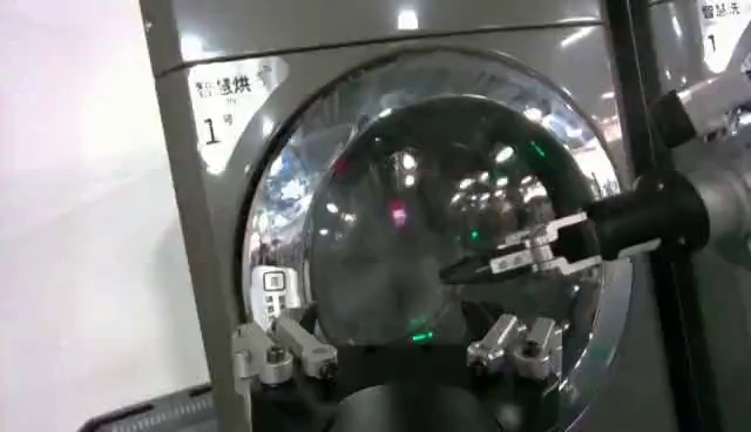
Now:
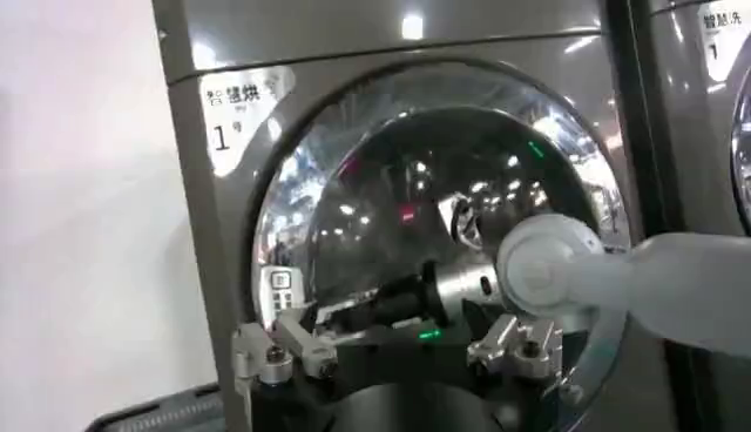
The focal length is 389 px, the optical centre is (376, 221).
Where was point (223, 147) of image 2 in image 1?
[213, 140]
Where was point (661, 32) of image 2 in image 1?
[659, 22]
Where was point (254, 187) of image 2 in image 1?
[245, 183]
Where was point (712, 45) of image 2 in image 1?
[711, 35]
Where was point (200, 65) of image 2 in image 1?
[188, 55]
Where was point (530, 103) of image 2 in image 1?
[527, 94]
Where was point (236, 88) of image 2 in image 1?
[226, 80]
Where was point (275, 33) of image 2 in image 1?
[266, 23]
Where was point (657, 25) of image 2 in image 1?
[656, 15]
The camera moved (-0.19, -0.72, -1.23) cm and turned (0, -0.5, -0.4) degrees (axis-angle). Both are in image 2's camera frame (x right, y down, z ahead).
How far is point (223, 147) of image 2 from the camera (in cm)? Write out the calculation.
Same point in image 1: (213, 140)
Lens distortion: small
Without the rotation = (213, 140) rotated by (0, 0.5, 0.4) degrees = (218, 139)
Shift in y = 139 - 147 = -8 px, too small to triangulate
Depth by eye: about 48.7 cm
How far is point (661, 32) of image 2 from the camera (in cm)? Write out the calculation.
Same point in image 1: (659, 22)
Lens distortion: small
Without the rotation = (659, 22) rotated by (0, 0.5, 0.4) degrees = (666, 23)
Shift in y = 23 - 32 = -9 px, too small to triangulate
Depth by eye: about 58.6 cm
